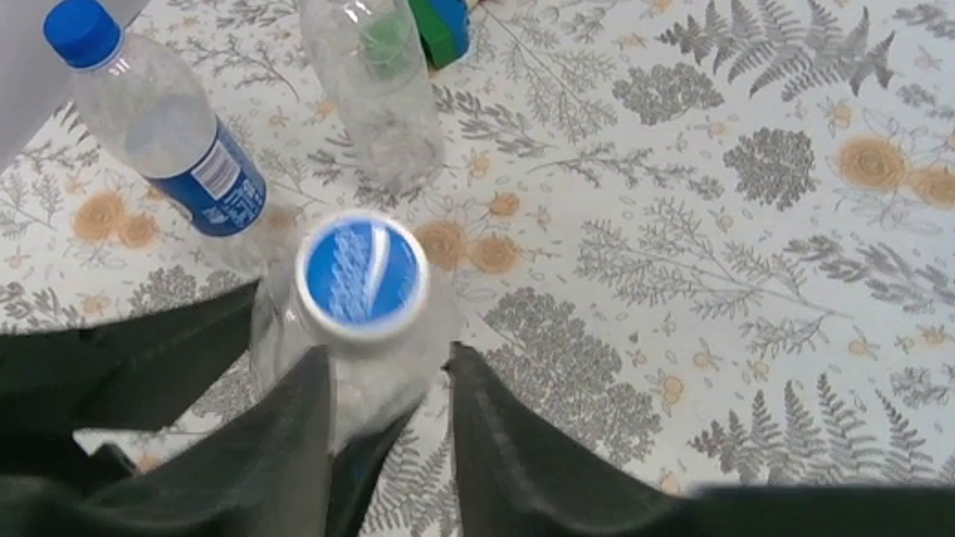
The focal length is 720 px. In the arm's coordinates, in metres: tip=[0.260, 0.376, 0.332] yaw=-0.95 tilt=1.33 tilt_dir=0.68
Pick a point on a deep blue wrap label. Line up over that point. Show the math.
Deep blue wrap label: at (220, 191)
Spot straight below the gripper: (515, 532)
Gap right in the picture ≈ -0.152 m
Gap up in the picture ≈ 0.183 m
Picture right, in the arm's axes = (cos(yaw), sin(yaw)) = (cos(-0.95), sin(-0.95)) = (0.582, -0.813)
Picture up, in the arm's axes = (-sin(yaw), cos(yaw)) = (0.813, 0.582)
Move = gap right × picture right + gap up × picture up = -0.152 × (0.582, -0.813) + 0.183 × (0.813, 0.582) = (0.060, 0.230) m
New position = tip + move = (0.260, 0.376) + (0.060, 0.230) = (0.320, 0.606) m
Distance to move = √(0.060² + 0.230²) = 0.238 m
Lined up before moving (within 0.02 m)? 0.238 ≥ 0.02, so no
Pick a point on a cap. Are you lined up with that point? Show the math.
Cap: at (81, 30)
Spot straight below the gripper: (515, 532)
Gap right in the picture ≈ -0.161 m
Gap up in the picture ≈ 0.190 m
Picture right, in the arm's axes = (cos(yaw), sin(yaw)) = (cos(-0.95), sin(-0.95)) = (0.582, -0.813)
Picture up, in the arm's axes = (-sin(yaw), cos(yaw)) = (0.813, 0.582)
Move = gap right × picture right + gap up × picture up = -0.161 × (0.582, -0.813) + 0.190 × (0.813, 0.582) = (0.061, 0.241) m
New position = tip + move = (0.260, 0.376) + (0.061, 0.241) = (0.321, 0.617) m
Distance to move = √(0.061² + 0.241²) = 0.249 m
Lined up (within 0.02 m)? 0.249 ≥ 0.02, so no
